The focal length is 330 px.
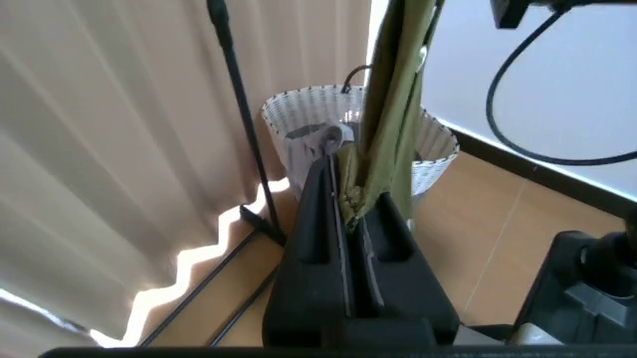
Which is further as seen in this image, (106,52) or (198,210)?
(198,210)

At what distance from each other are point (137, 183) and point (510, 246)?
45.64 inches

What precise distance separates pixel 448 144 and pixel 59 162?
2.871 feet

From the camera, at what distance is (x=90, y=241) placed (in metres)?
0.760

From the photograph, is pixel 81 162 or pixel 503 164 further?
pixel 503 164

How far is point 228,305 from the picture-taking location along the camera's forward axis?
39.78 inches

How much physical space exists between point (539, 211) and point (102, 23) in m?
1.405

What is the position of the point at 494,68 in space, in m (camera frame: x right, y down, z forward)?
(0.653, -0.399, 1.183)

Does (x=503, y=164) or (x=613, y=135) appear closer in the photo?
(x=613, y=135)

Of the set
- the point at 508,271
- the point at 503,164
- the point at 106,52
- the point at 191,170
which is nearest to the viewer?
the point at 106,52

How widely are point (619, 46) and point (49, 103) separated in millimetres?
1377

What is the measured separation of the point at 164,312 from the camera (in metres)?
1.002

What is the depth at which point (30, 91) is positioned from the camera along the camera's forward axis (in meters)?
0.566

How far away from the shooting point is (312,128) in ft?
3.483

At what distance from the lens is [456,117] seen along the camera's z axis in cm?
140.9

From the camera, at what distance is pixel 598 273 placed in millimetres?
497

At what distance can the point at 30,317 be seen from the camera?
2.322 feet

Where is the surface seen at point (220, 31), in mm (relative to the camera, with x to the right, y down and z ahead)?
(-166, -260, 579)

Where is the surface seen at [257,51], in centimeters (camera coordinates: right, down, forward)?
(-15.6, -34.7, 89.4)

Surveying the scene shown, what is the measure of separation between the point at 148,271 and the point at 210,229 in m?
0.224

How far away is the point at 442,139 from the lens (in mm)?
900

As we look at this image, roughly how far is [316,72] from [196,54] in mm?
495

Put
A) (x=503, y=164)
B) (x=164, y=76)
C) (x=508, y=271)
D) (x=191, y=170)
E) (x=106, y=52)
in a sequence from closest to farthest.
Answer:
(x=106, y=52)
(x=164, y=76)
(x=191, y=170)
(x=508, y=271)
(x=503, y=164)
